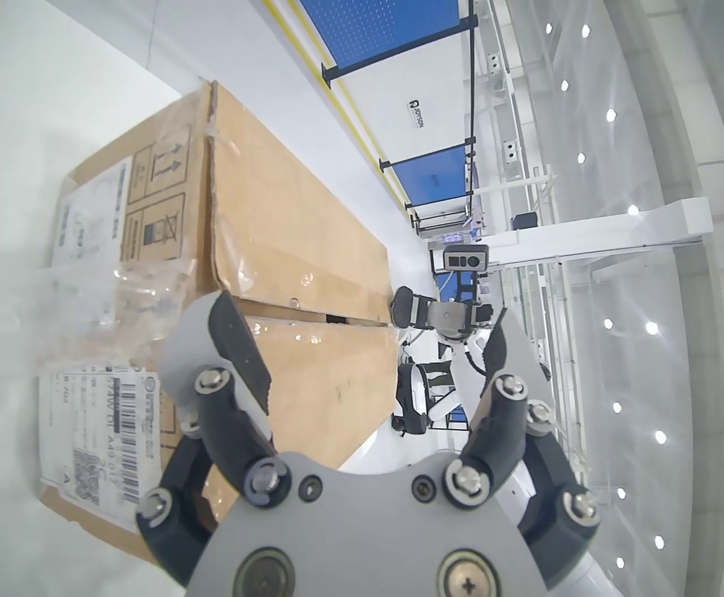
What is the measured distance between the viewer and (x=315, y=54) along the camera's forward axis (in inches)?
73.41

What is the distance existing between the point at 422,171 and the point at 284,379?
12.273 ft

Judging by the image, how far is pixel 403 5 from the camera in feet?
5.177

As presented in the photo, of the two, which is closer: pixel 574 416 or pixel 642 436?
pixel 642 436

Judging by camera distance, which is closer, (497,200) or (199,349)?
(199,349)

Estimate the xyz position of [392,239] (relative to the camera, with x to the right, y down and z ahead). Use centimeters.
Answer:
(33.3, -78.8, 362.5)

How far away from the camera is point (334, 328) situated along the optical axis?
0.790ft

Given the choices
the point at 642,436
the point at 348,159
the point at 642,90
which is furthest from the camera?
the point at 642,436

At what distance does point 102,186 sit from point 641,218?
6213 millimetres

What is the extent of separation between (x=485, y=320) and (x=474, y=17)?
2.364 meters

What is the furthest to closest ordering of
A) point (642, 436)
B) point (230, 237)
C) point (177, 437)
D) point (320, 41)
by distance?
point (642, 436) > point (320, 41) > point (230, 237) > point (177, 437)

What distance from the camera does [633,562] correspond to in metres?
4.016

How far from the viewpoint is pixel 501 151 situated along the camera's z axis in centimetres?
544.5

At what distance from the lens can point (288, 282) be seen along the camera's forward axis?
0.177m

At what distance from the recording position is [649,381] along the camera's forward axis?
4.472 m

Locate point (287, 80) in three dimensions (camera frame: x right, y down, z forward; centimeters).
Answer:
(-50.1, -134.0, 159.7)

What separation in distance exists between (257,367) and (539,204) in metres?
6.733

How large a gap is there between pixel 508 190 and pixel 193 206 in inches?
261.08

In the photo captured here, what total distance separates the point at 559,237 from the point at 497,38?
14.116 feet

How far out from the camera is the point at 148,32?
2.715 feet

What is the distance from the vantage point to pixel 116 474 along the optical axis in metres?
0.122

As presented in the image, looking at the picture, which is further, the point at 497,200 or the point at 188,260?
the point at 497,200

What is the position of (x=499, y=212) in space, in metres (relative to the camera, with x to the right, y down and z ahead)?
(2.750, -1.807, 5.631)
